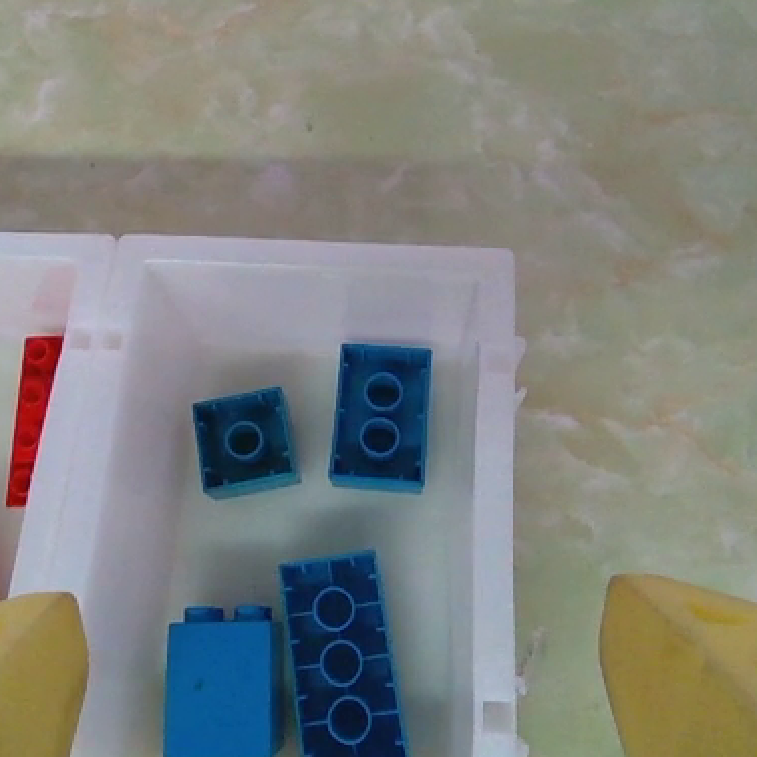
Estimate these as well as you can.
[request] Is 'go left' good advice for getting the gripper to the red lego located at 41,347, judging by the camera view?
[reply] yes
[request] Taking x as the pixel column, increasing rightward, which object would argmin over x return: the glossy blue studded brick located at 385,381 or the red lego located at 41,347?
[reply] the red lego
